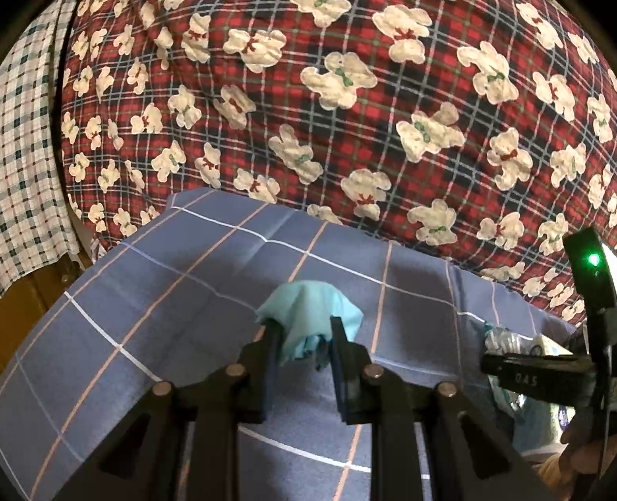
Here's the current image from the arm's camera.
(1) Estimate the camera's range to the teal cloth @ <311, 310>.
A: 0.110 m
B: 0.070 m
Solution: A
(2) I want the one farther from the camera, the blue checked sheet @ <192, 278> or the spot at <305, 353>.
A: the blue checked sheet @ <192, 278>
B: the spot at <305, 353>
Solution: A
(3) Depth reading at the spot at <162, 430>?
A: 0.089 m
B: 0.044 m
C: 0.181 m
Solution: B
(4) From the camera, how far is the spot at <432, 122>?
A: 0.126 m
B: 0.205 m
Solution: B
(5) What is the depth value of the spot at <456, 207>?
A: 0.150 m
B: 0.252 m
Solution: B
